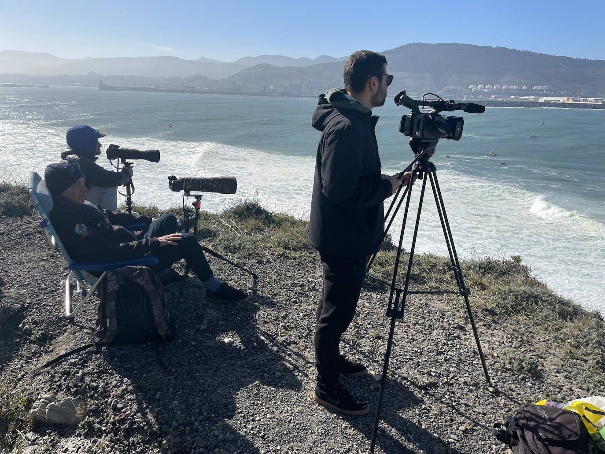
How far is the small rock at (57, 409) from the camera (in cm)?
239.1
